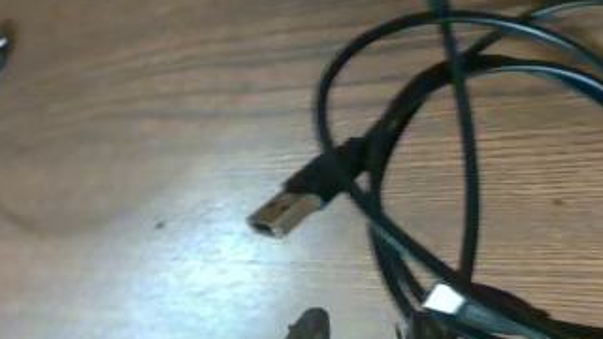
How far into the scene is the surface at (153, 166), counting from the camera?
29.8 cm

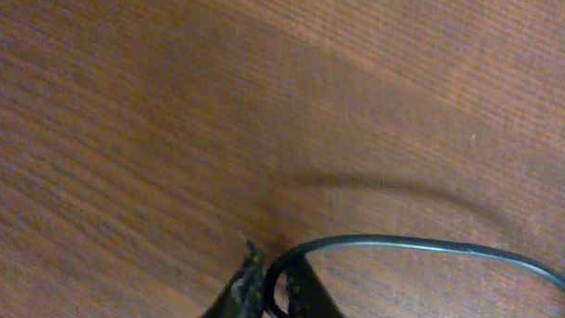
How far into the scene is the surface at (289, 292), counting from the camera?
9.9 cm

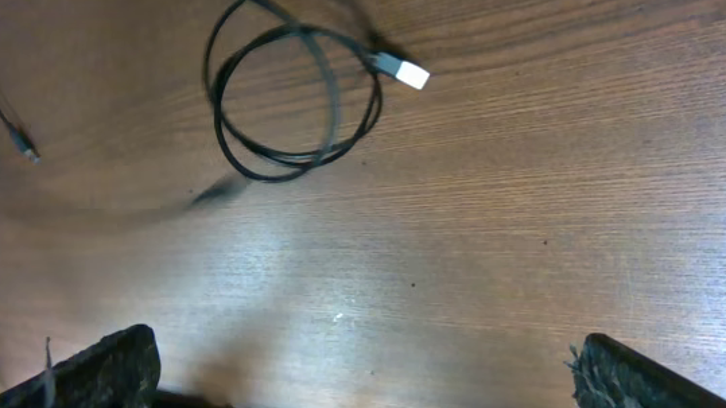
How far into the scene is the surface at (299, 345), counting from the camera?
41.8 cm

